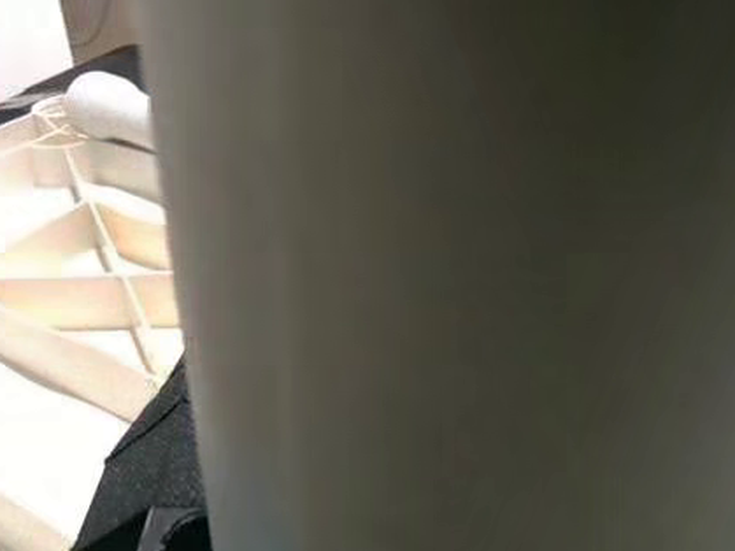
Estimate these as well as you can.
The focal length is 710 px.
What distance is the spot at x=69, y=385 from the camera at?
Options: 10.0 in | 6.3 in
10.0 in
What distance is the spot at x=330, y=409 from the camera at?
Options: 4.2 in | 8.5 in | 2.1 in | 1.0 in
2.1 in
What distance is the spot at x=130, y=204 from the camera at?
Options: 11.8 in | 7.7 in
11.8 in
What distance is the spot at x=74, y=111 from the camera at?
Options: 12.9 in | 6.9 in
12.9 in
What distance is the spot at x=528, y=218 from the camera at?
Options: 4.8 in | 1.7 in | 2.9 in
1.7 in
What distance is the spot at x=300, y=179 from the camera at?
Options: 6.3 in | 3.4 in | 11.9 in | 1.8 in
1.8 in
